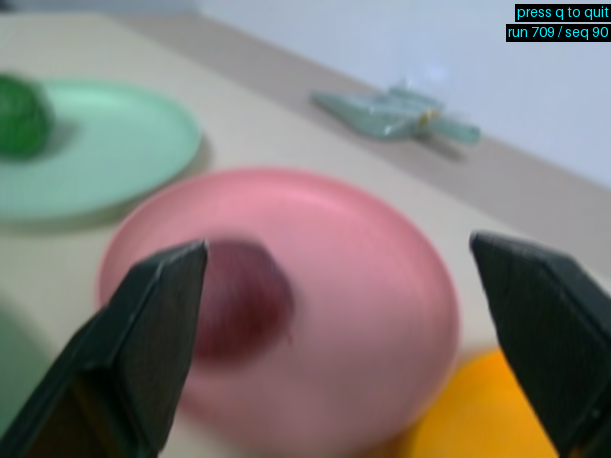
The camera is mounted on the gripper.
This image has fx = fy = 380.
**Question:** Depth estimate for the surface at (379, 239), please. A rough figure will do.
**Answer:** 26 centimetres

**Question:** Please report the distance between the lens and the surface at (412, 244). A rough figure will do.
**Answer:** 25 centimetres

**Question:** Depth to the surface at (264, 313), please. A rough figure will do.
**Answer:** 20 centimetres

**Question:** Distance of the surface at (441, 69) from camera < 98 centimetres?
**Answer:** Yep

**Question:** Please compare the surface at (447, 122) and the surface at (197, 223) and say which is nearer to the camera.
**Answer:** The surface at (197, 223)

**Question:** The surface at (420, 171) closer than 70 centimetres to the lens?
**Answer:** Yep

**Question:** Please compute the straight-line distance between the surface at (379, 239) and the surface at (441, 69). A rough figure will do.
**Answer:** 34 centimetres

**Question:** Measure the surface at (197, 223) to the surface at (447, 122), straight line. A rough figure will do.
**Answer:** 33 centimetres

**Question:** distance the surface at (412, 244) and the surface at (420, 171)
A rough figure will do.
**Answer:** 16 centimetres

